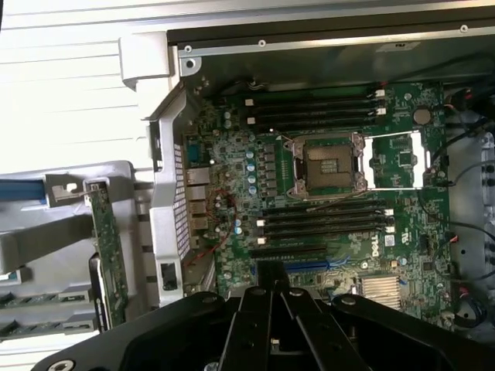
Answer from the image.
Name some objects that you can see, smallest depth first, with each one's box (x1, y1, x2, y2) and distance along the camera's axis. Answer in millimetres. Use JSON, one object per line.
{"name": "black cable", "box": [388, 53, 495, 83], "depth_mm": 273}
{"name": "black cable", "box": [211, 77, 266, 97], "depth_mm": 314}
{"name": "green circuit board", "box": [88, 182, 128, 327], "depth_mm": 319}
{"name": "black cable", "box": [430, 117, 491, 166], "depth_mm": 322}
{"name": "black cable", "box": [444, 104, 469, 131], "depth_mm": 348}
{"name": "green circuit board", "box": [184, 83, 452, 328], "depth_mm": 353}
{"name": "silver heat sink", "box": [361, 276, 401, 310], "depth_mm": 357}
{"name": "green circuit board", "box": [0, 293, 86, 310], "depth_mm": 361}
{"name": "black cable", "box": [454, 294, 488, 328], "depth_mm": 366}
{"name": "green circuit board", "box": [0, 320, 94, 341], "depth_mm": 371}

